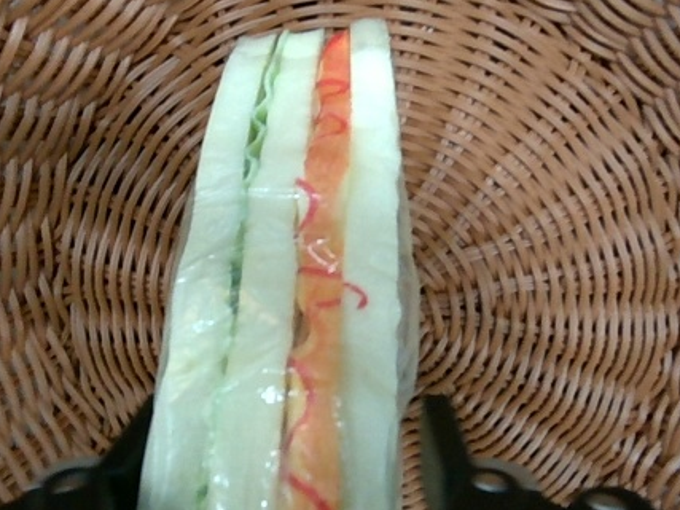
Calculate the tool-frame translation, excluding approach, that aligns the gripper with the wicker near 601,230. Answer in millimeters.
95 millimeters right, 43 millimeters up

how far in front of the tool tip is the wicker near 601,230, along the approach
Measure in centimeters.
roughly 4.6 centimeters

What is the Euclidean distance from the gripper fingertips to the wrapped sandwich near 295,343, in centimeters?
roughly 4.8 centimeters

